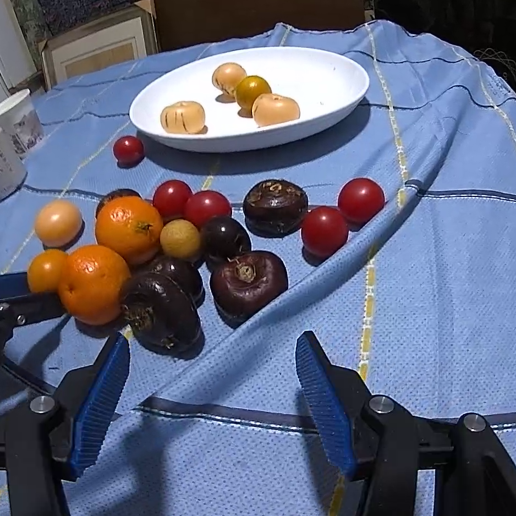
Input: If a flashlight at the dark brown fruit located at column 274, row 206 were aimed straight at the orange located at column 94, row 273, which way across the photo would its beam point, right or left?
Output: left
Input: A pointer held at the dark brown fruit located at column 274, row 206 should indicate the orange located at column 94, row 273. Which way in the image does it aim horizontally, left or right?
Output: left
